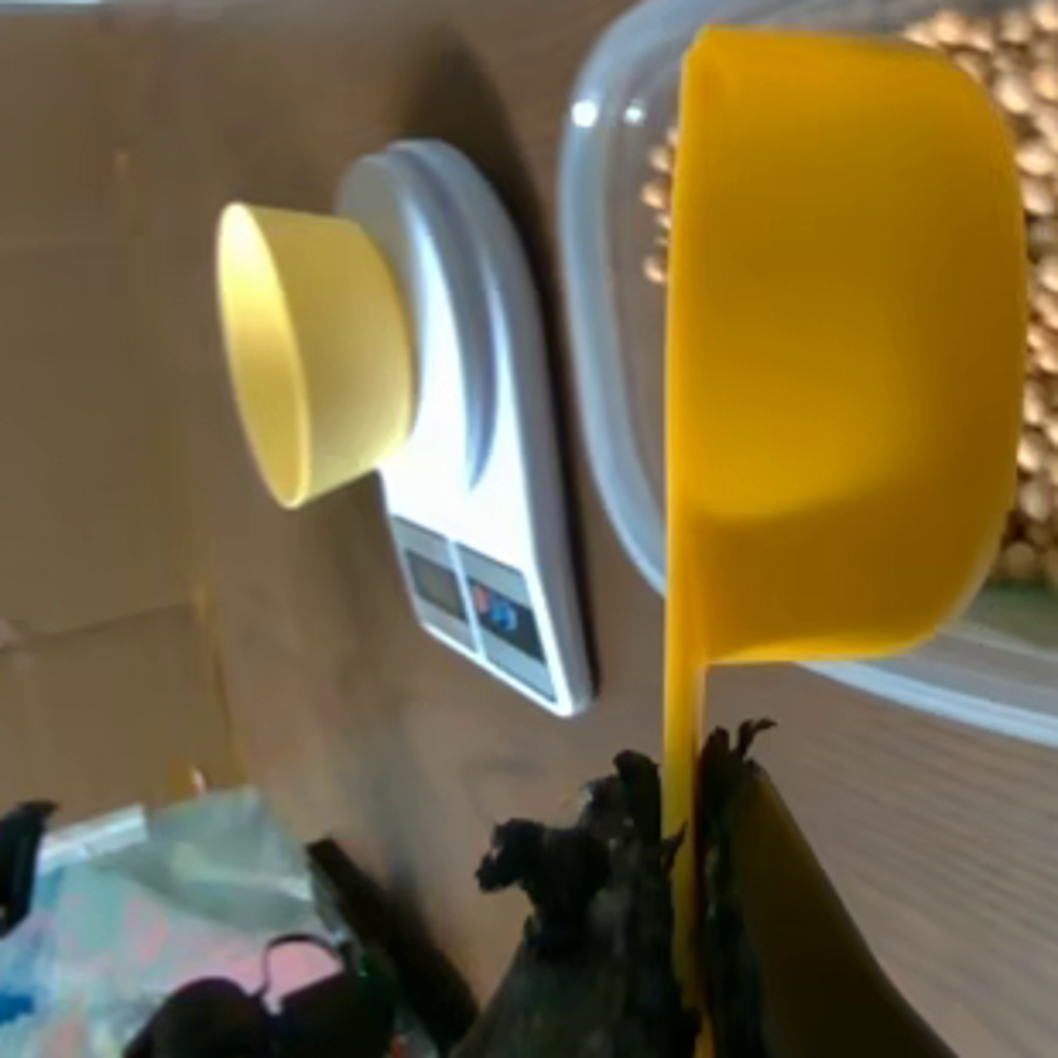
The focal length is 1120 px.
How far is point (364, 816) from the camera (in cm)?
76.7
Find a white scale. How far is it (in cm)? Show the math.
Pixel: (474, 470)
Edges: (418, 142), (510, 686)
Apparent size = √((510 - 418)² + (686 - 142)²) = 552 px
Physical size ≈ 21.8 cm
Distance from the camera = focal length × physical size / apparent size = 1120 × 21.8 / 552 = 44.2 cm
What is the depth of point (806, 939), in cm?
6.6
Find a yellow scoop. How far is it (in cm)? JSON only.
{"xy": [847, 258], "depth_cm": 9.7}
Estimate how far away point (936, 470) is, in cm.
9.9
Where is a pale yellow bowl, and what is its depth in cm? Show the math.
Pixel: (313, 320)
Edges: (292, 213), (346, 481)
Apparent size = √((346 - 292)² + (481 - 213)²) = 273 px
Physical size ≈ 9.9 cm
Distance from the camera = focal length × physical size / apparent size = 1120 × 9.9 / 273 = 40.6 cm
